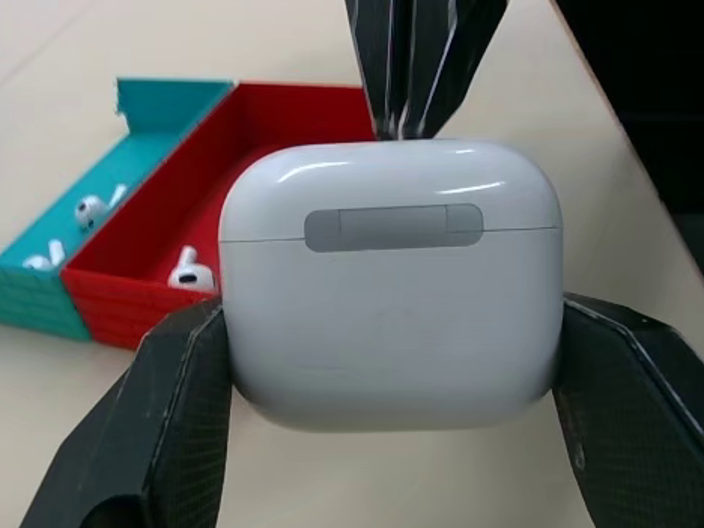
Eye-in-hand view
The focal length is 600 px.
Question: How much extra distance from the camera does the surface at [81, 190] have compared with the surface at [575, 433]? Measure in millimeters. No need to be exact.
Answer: 237 millimetres

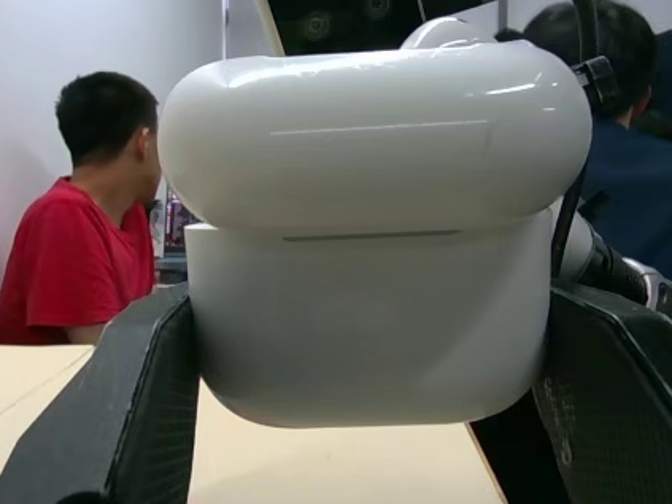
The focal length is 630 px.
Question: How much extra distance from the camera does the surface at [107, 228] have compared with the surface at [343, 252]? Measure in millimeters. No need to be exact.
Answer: 975 millimetres

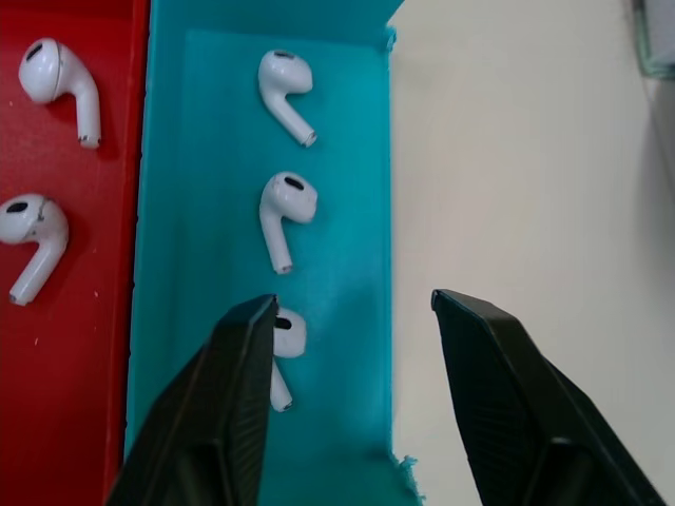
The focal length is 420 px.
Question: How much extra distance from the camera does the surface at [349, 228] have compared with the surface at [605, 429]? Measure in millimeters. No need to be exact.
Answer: 119 millimetres

